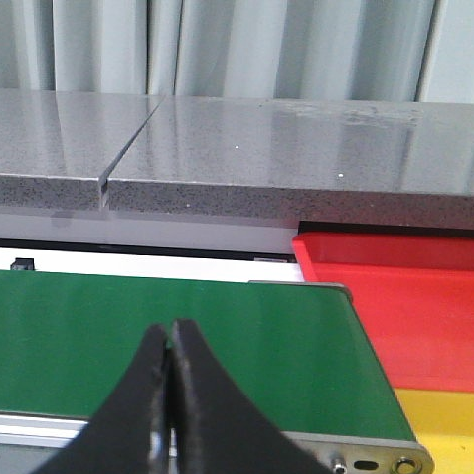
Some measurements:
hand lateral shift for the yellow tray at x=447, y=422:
right 18.7 centimetres
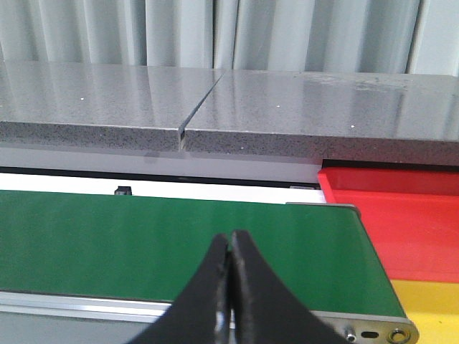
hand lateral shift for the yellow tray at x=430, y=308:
right 18.8 centimetres
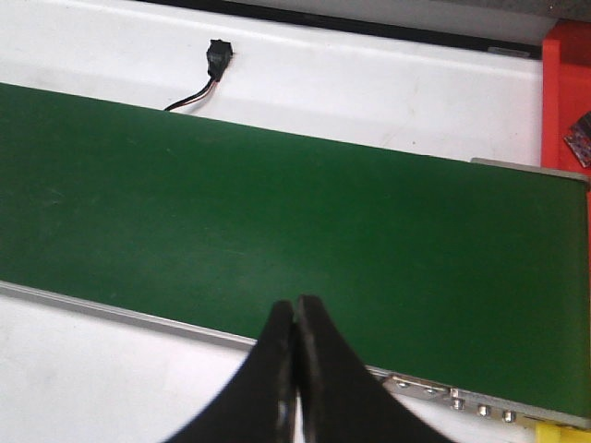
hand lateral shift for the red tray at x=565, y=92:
right 24.1 centimetres
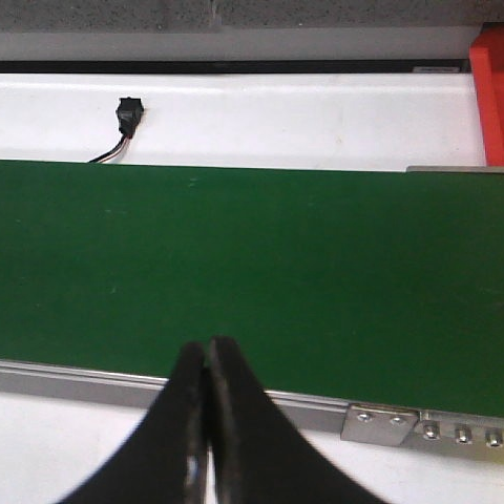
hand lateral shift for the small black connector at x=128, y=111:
left 7.5 centimetres
